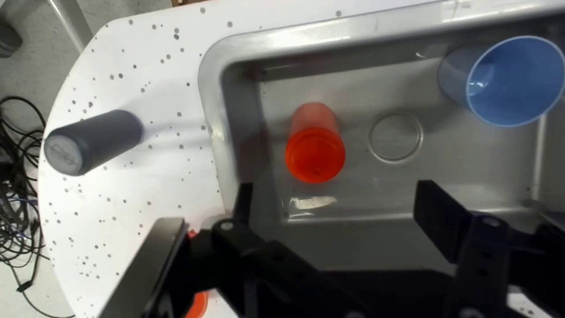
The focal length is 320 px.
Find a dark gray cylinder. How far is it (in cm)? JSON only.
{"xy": [95, 141], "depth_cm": 17.8}
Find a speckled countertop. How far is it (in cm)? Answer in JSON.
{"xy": [171, 190], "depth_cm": 23.3}
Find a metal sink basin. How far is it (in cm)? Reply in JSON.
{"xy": [305, 41], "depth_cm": 18.0}
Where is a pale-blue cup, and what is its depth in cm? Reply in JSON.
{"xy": [507, 81], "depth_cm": 19.5}
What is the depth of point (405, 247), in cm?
24.2
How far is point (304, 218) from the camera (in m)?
0.287
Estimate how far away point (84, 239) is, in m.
0.260
